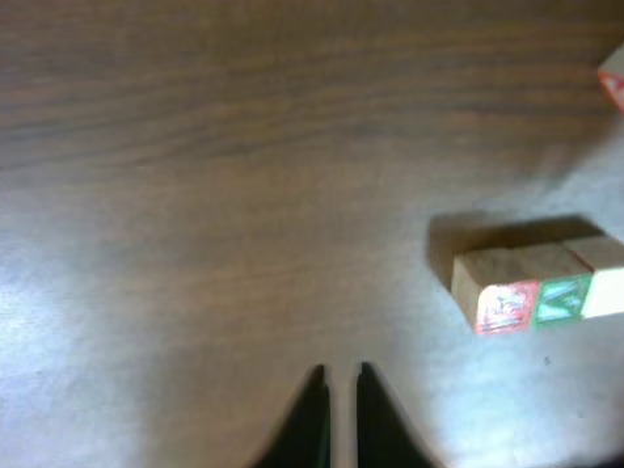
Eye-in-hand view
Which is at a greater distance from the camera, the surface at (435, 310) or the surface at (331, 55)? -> surface at (435, 310)
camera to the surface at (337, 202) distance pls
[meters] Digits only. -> 0.193
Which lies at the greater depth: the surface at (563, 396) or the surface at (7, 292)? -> surface at (563, 396)
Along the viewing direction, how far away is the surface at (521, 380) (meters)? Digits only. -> 0.272
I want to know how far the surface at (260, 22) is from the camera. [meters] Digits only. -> 0.155
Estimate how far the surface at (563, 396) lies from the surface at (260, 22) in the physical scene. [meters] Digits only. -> 0.305
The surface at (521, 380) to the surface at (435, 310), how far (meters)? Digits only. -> 0.098
